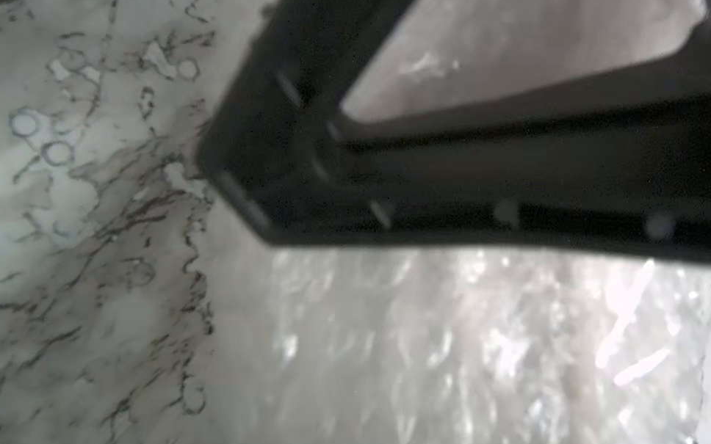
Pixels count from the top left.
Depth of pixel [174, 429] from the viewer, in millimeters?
about 114 mm

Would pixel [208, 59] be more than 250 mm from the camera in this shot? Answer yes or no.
no

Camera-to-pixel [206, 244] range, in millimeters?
about 118 mm

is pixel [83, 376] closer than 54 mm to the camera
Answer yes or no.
no

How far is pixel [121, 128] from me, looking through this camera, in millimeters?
about 116 mm

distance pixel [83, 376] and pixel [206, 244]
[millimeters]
about 32 mm

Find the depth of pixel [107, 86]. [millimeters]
about 116 mm

